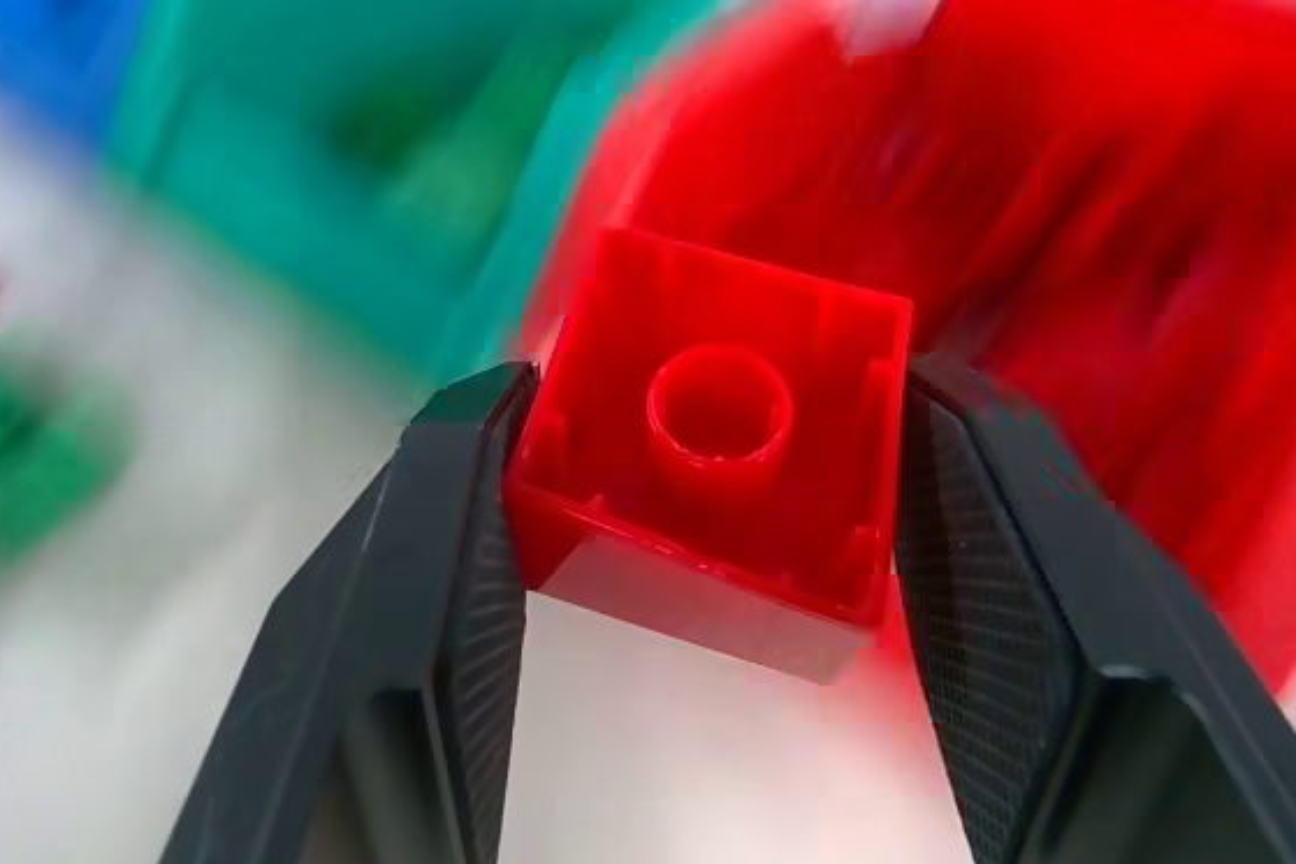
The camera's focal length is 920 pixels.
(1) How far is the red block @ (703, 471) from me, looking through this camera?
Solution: 7.9 cm
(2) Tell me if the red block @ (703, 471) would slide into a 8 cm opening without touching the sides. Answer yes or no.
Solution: yes
